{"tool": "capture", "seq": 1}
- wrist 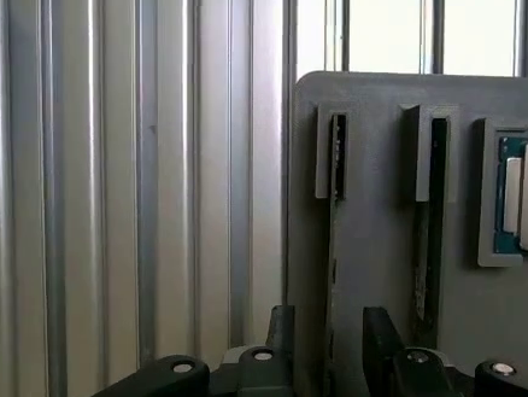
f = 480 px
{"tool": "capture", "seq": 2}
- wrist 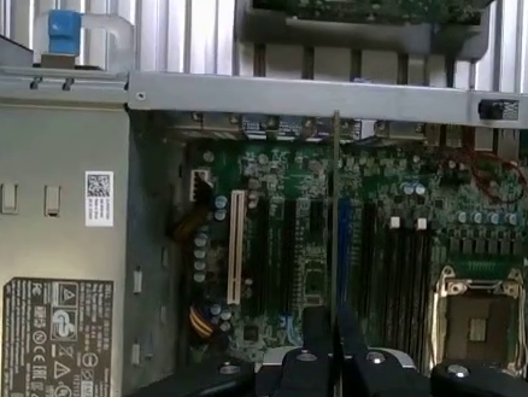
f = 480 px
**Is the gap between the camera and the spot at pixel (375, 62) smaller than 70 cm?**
Yes

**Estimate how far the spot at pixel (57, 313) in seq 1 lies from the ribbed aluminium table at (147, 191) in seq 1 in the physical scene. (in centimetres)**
Approx. 6.7 cm

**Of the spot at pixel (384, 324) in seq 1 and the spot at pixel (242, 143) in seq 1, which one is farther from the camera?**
The spot at pixel (242, 143) in seq 1

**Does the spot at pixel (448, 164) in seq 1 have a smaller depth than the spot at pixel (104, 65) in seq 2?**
Yes

